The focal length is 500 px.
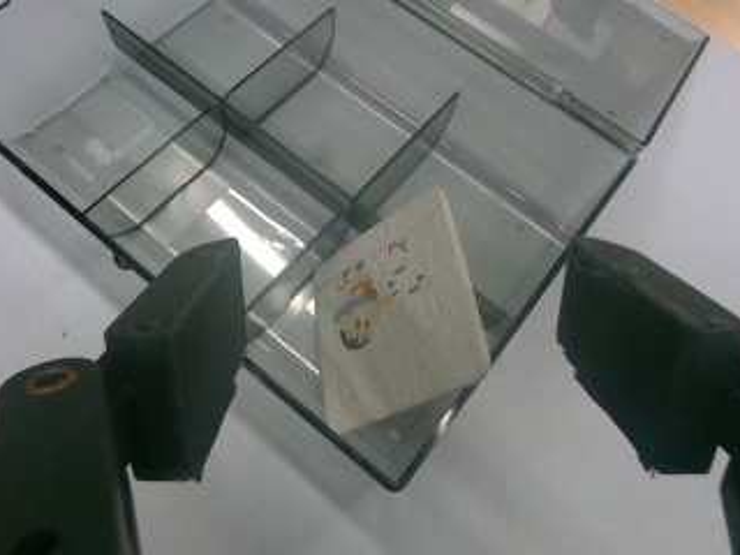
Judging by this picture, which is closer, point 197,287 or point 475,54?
point 197,287

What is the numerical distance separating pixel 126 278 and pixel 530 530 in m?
0.155

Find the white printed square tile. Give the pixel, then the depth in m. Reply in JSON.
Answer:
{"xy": [403, 317], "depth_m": 0.136}

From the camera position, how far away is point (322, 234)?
0.162 meters

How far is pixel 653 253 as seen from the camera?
195mm

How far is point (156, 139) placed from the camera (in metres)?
0.190

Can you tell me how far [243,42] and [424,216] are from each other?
0.127m

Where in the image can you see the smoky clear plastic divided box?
[28,109]

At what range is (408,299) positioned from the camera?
13.7cm

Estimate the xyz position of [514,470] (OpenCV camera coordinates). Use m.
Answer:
(0.046, 0.062, 0.161)

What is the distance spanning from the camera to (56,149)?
0.185m

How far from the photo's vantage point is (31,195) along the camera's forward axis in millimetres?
179

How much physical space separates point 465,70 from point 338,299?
0.123 m

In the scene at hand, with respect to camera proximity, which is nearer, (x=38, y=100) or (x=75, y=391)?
(x=75, y=391)

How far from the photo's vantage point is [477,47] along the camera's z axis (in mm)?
222

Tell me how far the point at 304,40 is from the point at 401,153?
63 mm

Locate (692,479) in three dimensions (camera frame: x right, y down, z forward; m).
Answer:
(0.107, 0.067, 0.166)

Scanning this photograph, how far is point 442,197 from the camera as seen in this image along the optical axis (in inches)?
5.46

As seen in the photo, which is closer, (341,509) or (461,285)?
(461,285)
